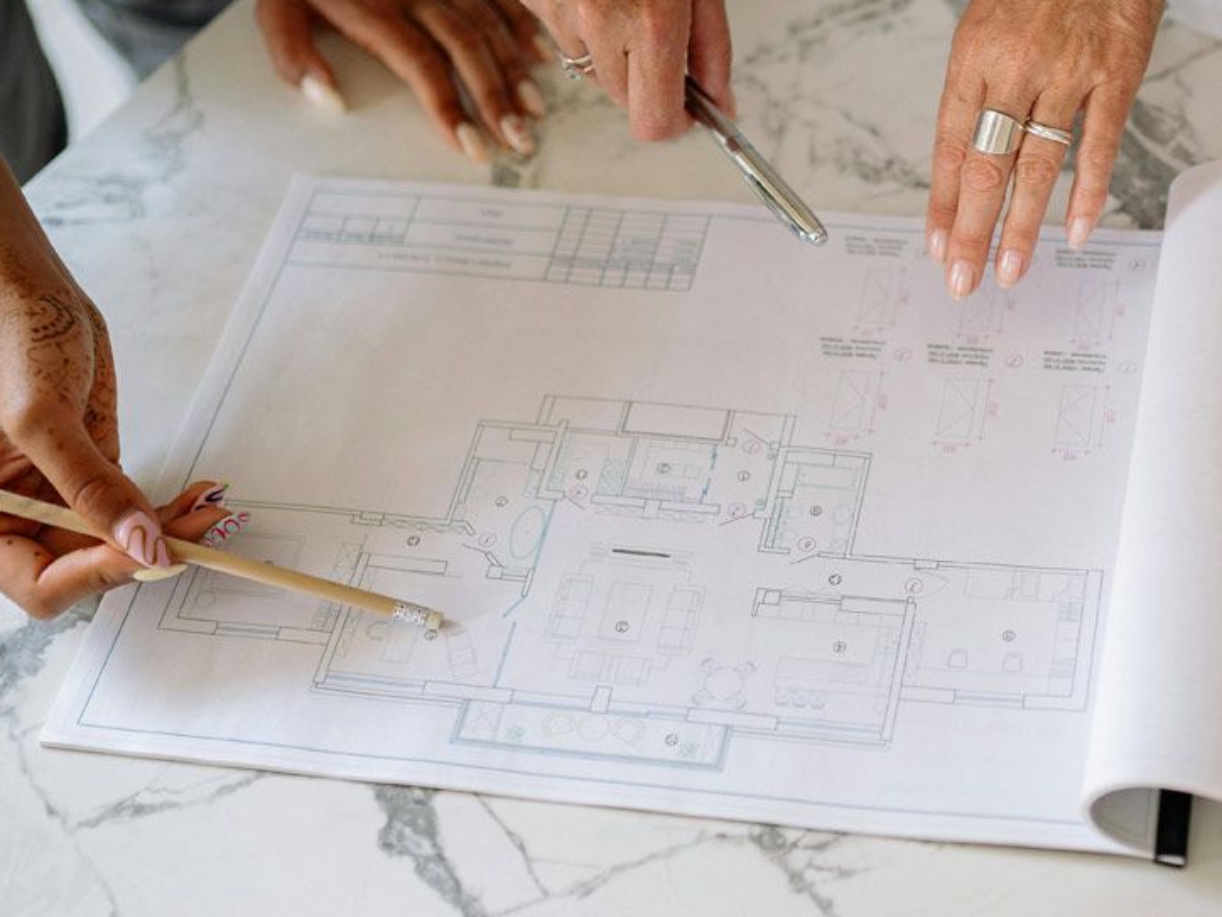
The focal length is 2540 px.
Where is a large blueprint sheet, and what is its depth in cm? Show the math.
Pixel: (654, 519)
Opposite edges: (113, 595), (1118, 519)
Size in the image = sqrt((1118 - 113)**2 + (595 - 519)**2) = 1008 px
Physical size ~ 37.3 cm
Distance = focal length * physical size / size in the image = 2540 * 37.3 / 1008 = 94.0 cm
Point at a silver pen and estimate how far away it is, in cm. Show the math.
Pixel: (755, 166)
Opposite edges: (686, 86), (822, 244)
Size in the image = sqrt((822 - 686)**2 + (244 - 86)**2) = 208 px
Physical size ~ 8.2 cm
Distance = focal length * physical size / size in the image = 2540 * 8.2 / 208 = 100.1 cm
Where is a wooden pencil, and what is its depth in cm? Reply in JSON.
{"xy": [215, 559], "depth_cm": 93.2}
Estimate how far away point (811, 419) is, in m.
0.961
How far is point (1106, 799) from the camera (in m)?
0.841
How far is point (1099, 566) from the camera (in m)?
0.896
